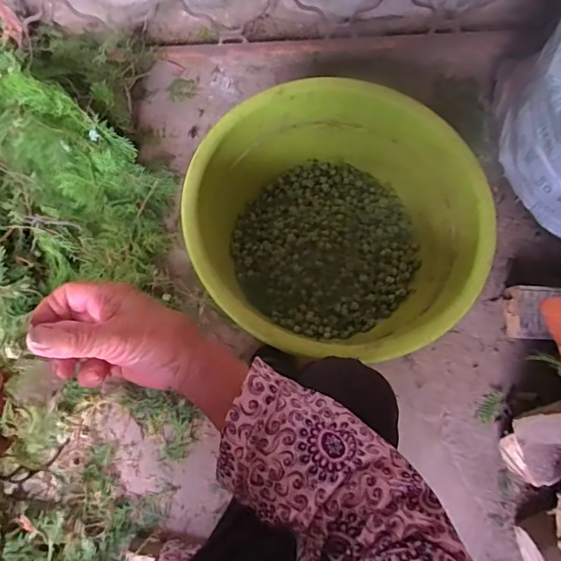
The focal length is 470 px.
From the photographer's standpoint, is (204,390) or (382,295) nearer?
(204,390)

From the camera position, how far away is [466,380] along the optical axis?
795 millimetres

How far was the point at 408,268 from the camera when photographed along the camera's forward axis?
829 mm

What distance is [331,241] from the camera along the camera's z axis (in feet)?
2.708

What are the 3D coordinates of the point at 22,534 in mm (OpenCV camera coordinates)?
(-377, 371, 686)

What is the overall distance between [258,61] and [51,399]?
74.6 centimetres

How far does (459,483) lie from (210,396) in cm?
58.0

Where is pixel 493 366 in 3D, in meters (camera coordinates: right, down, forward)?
(0.365, 0.148, 0.806)

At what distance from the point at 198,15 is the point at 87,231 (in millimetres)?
488

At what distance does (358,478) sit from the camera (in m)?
0.321

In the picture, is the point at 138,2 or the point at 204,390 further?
the point at 138,2

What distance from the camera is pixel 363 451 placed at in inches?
13.20

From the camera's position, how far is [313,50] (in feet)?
3.066

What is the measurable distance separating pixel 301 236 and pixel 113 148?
0.343 metres

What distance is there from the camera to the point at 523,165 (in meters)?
0.751

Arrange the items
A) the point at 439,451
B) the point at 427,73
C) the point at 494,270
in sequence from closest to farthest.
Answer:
the point at 439,451 < the point at 494,270 < the point at 427,73

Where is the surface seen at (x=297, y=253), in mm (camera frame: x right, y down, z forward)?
(30, -46, 810)

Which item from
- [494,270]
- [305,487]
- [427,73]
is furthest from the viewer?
[427,73]

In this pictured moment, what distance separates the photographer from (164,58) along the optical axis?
95.5 centimetres

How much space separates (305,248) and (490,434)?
1.406 ft

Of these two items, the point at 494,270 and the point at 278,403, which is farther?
the point at 494,270

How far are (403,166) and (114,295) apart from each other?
623mm

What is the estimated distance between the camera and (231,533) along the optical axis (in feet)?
1.303
